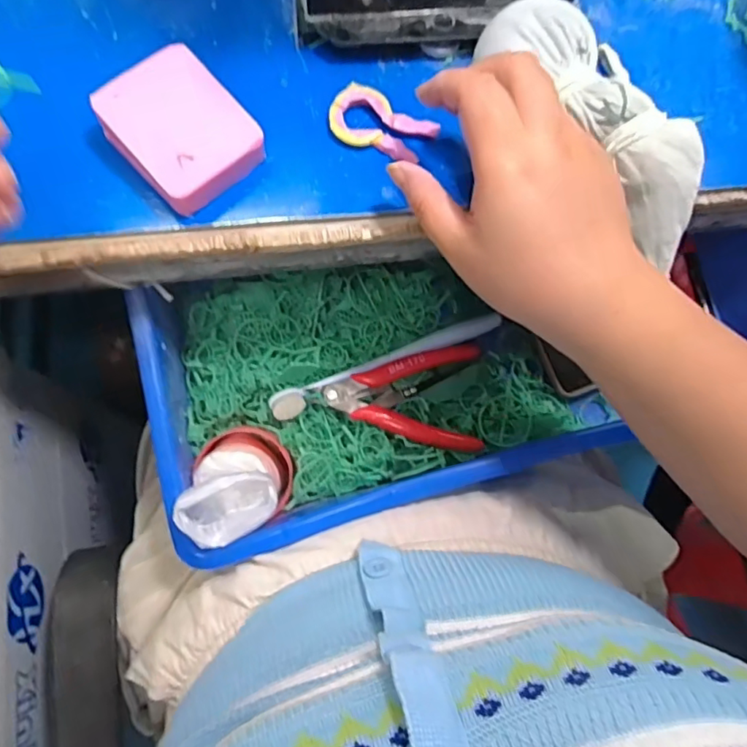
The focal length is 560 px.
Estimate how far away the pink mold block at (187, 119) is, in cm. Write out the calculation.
Edges: (126, 70), (233, 185)
Actual size parallel to the image plane ≈ 8.1 cm
Apparent size = √((233 − 126)² + (185 − 70)²) = 157 px
Distance = focal length × actual size ÷ apparent size = 560 × 8.1 ÷ 157 = 28.9 cm
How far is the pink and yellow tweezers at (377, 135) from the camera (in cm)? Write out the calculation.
Edges: (328, 112), (419, 162)
Actual size parallel to the image plane ≈ 5.6 cm
Apparent size = √((419 − 328)² + (162 − 112)²) = 104 px
Distance = focal length × actual size ÷ apparent size = 560 × 5.6 ÷ 104 = 30.2 cm
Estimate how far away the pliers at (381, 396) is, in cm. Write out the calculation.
Edges: (320, 391), (484, 448)
Actual size parallel to the image plane ≈ 12.4 cm
Apparent size = √((484 − 320)² + (448 − 391)²) = 174 px
Distance = focal length × actual size ÷ apparent size = 560 × 12.4 ÷ 174 = 39.9 cm
